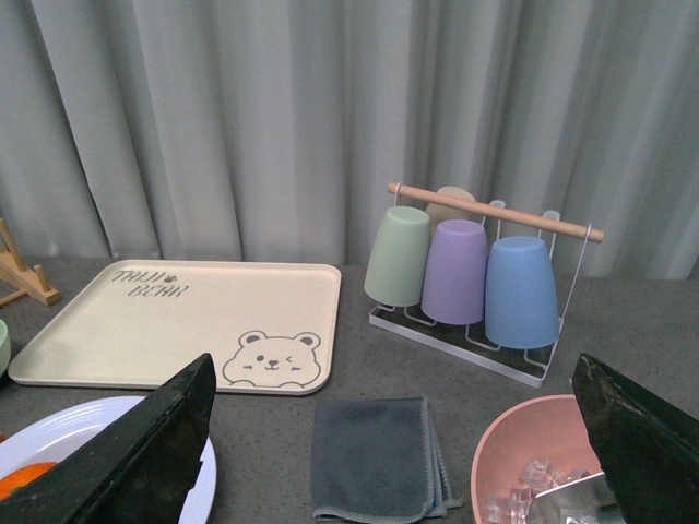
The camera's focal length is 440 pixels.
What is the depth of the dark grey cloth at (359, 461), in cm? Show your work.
Actual span ~ 12.2 cm
Edge pixels: (312, 463), (441, 460)
Apparent span = sqrt((441 - 312)**2 + (463 - 460)**2) = 129 px
Distance = focal length * actual span / apparent span = 440 * 12.2 / 129 = 41.6 cm
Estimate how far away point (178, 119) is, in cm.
61.5
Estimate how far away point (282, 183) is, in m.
0.665
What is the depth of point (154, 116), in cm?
61.6
